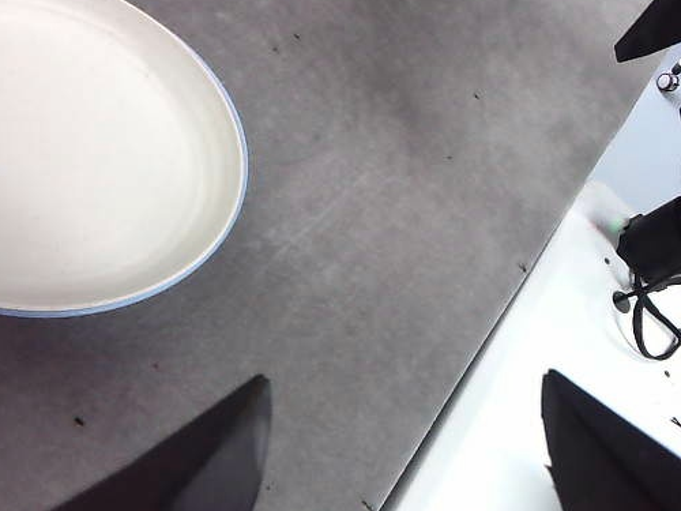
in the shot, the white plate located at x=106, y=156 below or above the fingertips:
above
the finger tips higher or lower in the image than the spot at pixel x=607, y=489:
higher
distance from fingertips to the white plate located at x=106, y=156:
11.2 in
